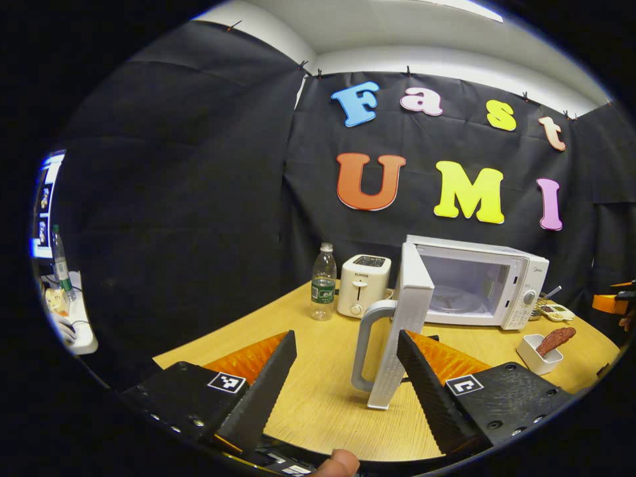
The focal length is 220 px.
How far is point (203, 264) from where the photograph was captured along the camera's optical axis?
28.86 inches

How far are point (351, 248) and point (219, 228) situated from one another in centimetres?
56.0

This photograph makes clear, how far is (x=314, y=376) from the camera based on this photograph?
285 millimetres

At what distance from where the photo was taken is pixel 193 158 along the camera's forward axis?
24.79 inches

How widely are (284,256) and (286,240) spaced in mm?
88

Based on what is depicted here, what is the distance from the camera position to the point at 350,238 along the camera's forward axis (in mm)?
918

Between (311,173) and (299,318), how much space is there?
701 mm

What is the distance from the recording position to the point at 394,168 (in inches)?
32.89

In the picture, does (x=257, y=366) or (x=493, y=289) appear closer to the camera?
(x=257, y=366)

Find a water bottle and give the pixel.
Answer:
[323, 281]

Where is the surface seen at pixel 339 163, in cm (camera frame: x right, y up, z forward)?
(8.9, 38.8, 91.3)

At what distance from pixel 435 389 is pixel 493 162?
1.069 meters

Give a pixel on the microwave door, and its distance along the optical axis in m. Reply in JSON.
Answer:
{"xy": [411, 299], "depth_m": 0.144}

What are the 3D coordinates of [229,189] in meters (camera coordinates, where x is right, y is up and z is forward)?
(-0.356, 0.215, 0.768)

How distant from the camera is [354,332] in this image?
0.439m

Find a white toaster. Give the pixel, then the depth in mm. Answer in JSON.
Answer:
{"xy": [364, 285], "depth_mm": 491}

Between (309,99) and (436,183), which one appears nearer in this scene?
(436,183)

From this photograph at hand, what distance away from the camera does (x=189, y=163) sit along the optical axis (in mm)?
625

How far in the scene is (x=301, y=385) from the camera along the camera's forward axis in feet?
0.854

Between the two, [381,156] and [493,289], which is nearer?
[493,289]
